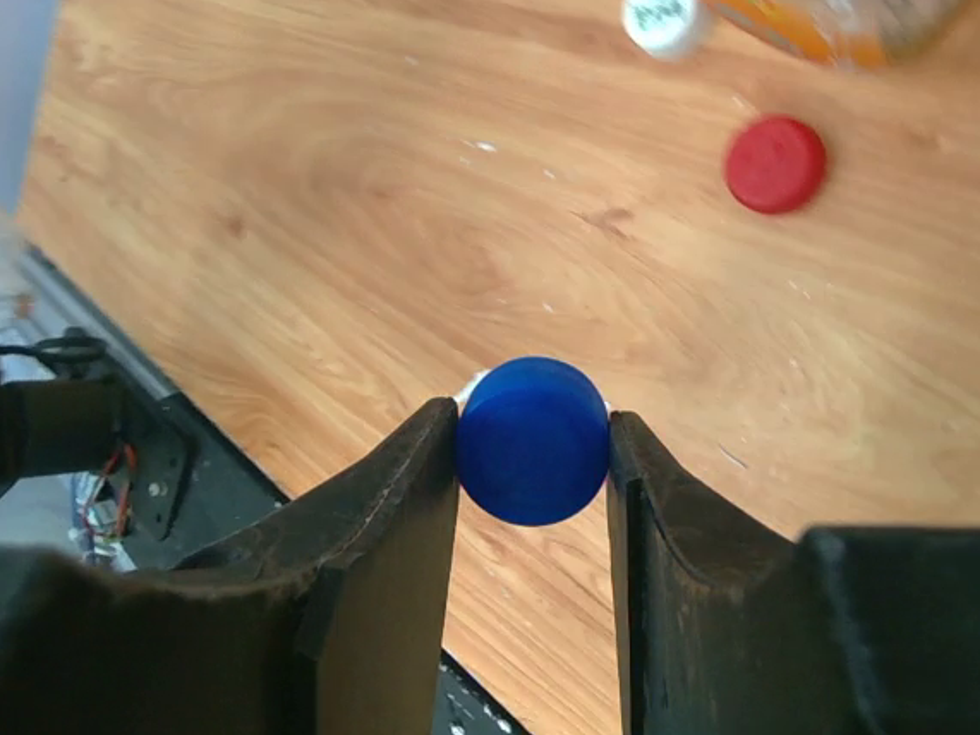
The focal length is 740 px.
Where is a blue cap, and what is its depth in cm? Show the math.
Pixel: (532, 443)
Edges: (532, 356), (532, 526)
Apparent size = 526 - 356 = 170 px
Real size ~ 3.2 cm
Depth = focal length * real size / apparent size = 740 * 3.2 / 170 = 13.9 cm
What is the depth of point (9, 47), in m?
0.61
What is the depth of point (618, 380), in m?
0.28
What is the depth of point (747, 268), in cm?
25.1
